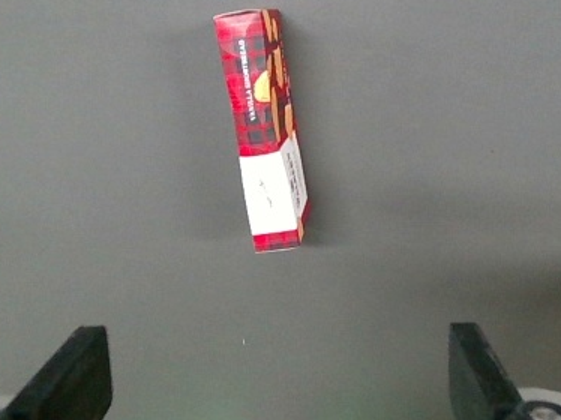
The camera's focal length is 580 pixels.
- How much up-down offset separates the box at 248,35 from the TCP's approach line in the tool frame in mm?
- 86 millimeters up
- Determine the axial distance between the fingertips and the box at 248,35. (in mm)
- Roughly 344 millimeters
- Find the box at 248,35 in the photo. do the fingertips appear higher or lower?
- Lower
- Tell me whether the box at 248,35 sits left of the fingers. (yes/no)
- Yes
